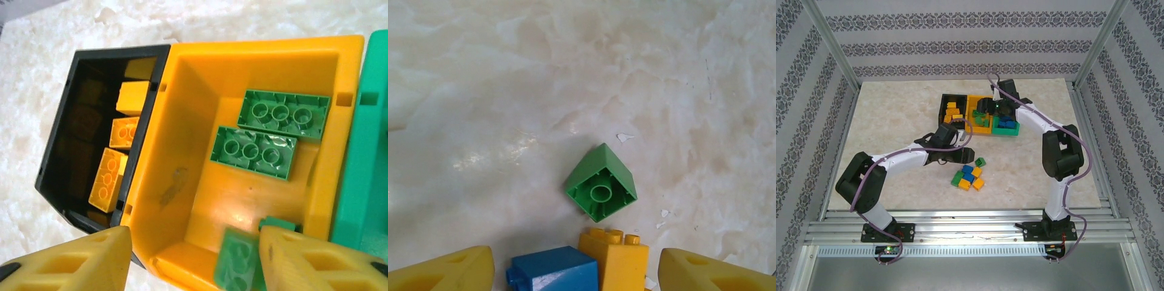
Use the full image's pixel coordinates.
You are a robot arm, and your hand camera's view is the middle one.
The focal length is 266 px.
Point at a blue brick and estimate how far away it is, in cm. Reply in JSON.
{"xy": [555, 283], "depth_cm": 13.1}
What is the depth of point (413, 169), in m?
0.130
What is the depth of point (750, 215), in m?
0.276
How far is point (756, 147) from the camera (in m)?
0.284
